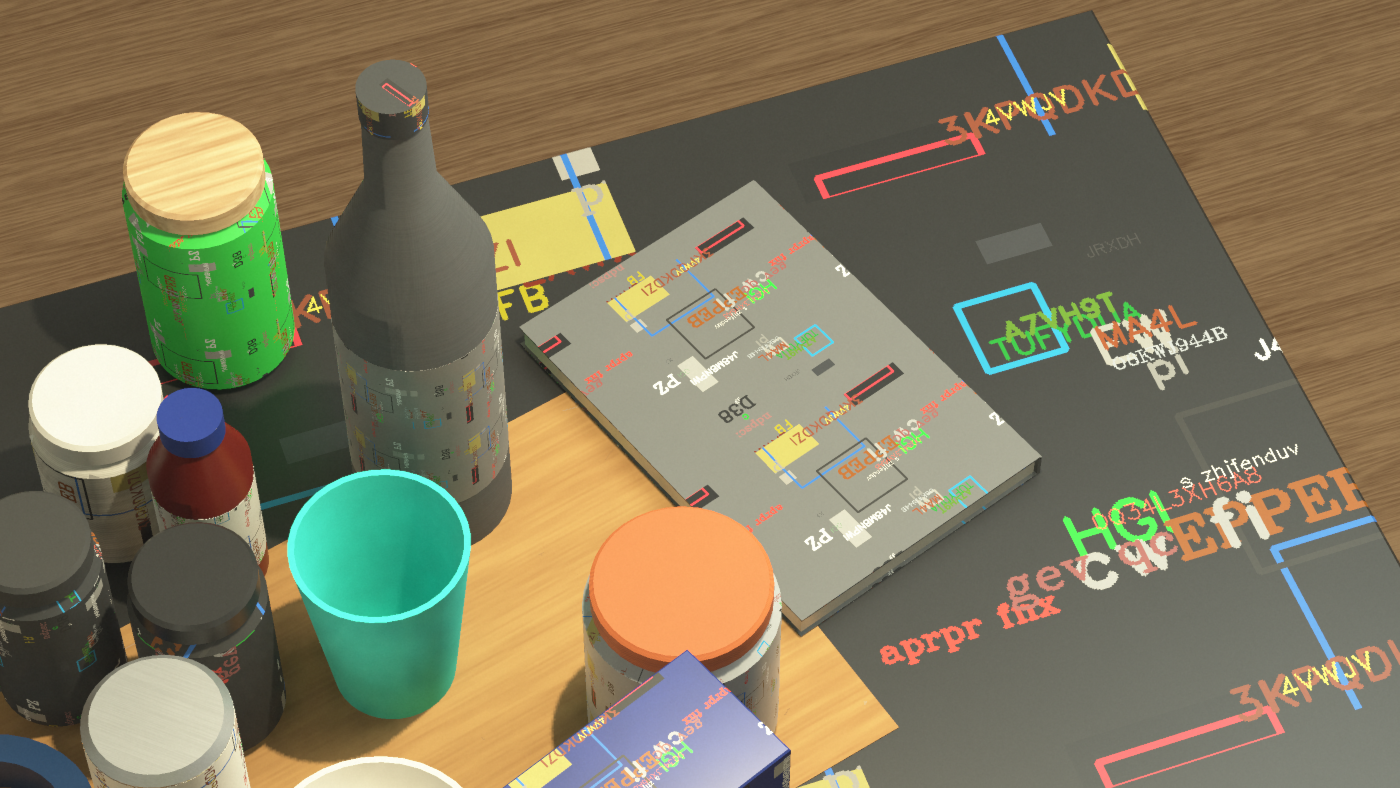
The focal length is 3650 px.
How far does the cup at column 383, row 572 lie from the point of view of this shot? Reply in plain English.
Close to 5.6 ft.

Is the spot at column 156, row 665 more distant from the camera than 3 ft? Reply YES or NO.
YES

What's the camera's distance to the jar at column 681, row 606? Reply in plain English.
Roughly 5.3 ft from the viewpoint.

In three-dimensional space, how far apart are the cup at column 383, row 572 and the bottle at column 204, row 470? Reply in plain English.
Estimated: 0.3 ft.

